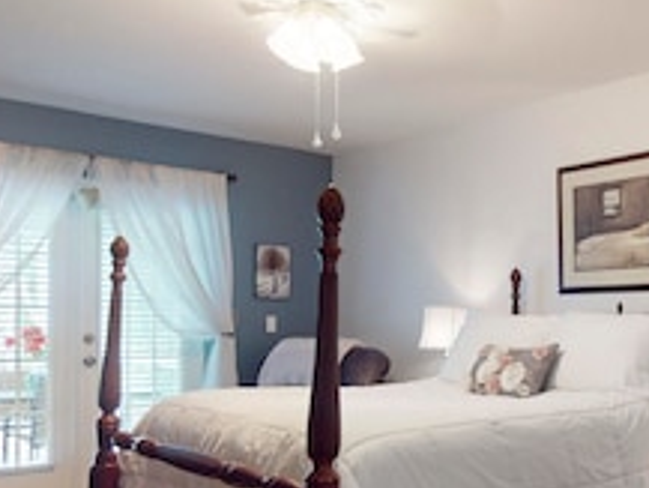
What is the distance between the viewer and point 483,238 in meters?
4.91

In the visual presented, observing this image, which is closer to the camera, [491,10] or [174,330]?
[491,10]

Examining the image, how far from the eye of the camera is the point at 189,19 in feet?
12.2

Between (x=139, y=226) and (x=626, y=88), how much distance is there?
318cm

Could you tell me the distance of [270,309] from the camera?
6.04 metres

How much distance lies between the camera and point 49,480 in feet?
17.6

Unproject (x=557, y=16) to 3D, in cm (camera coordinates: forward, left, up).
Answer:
(330, -97, 94)

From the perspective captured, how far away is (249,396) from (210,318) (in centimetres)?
267

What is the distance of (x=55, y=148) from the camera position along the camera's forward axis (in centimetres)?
540

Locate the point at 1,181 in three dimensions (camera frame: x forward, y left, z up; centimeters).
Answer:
(521, 172, 32)

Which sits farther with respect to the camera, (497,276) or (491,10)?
(497,276)

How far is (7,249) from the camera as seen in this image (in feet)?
17.3

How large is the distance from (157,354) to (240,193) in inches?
48.8

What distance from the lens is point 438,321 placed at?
4781 mm

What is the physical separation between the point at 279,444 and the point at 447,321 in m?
2.59

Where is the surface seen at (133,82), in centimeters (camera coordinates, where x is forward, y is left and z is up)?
(475, 93, 83)

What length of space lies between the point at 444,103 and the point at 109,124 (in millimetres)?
2132

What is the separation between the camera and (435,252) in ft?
17.4

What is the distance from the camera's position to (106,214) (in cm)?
557

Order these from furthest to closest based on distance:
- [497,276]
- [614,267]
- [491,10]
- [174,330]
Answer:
[174,330] → [497,276] → [614,267] → [491,10]

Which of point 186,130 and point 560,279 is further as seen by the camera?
point 186,130

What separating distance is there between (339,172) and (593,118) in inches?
98.6

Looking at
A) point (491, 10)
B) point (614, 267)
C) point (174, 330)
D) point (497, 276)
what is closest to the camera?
point (491, 10)
